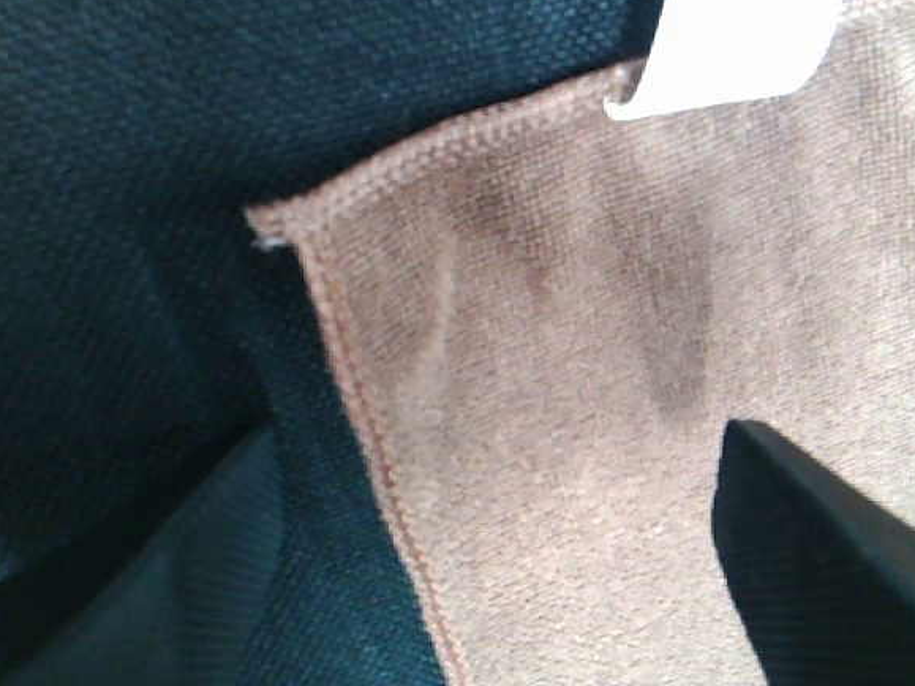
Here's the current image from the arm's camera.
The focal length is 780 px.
### hmm, the tag near column 738, row 16... left of my hand or right?
1. right
2. left
1.

### Given the gripper's current pointing direction, how far ahead of the fingertips is the tag near column 738, row 16 in centimetres?
1.8cm

### Say whether the arm needs to shift left or right to align with the towel near column 661, row 400.
1. right
2. left
1.

### Would a 0.7cm advance of the TCP along its approach vector fall short of the towel near column 661, row 400?
1. Yes
2. No
1.

